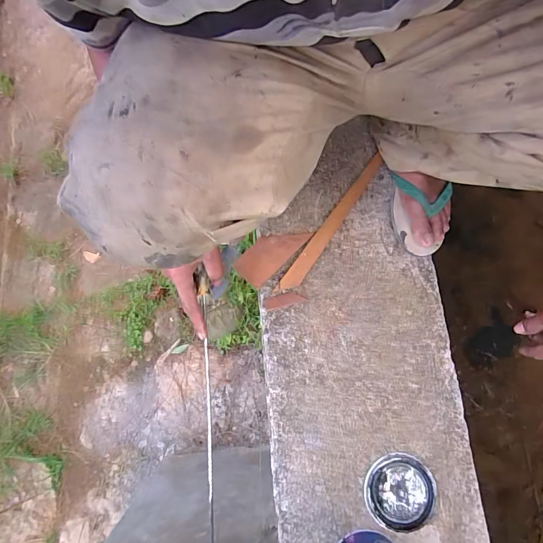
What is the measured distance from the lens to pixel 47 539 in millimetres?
1106

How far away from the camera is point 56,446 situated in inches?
46.34

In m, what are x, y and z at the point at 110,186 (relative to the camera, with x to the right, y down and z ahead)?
(-0.102, -0.054, 0.243)

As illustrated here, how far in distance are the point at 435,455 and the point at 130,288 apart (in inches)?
41.22

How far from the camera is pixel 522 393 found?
4.094ft

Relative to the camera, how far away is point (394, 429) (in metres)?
0.546

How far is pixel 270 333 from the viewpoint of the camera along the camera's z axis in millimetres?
592

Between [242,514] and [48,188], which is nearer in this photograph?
[242,514]

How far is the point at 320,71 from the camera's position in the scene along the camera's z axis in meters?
0.374

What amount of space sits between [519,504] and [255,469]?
3.044 ft

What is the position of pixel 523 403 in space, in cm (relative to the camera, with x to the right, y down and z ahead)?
(88.8, 46.6, 123.4)

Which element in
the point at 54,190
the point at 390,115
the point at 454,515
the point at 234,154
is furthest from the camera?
the point at 54,190

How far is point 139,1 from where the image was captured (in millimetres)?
269

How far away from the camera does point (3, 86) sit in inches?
61.53

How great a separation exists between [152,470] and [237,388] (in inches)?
13.40

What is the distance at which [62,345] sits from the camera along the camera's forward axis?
1251mm

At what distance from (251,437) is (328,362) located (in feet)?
2.114

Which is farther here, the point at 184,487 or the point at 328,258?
the point at 184,487

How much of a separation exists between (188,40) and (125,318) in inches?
42.74

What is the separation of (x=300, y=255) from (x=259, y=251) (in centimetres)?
6.8

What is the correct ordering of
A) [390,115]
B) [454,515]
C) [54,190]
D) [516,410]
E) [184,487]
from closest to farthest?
[390,115], [454,515], [184,487], [516,410], [54,190]

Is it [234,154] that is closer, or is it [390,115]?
[234,154]

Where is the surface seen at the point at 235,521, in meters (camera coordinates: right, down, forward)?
(-0.066, 0.470, 0.689)
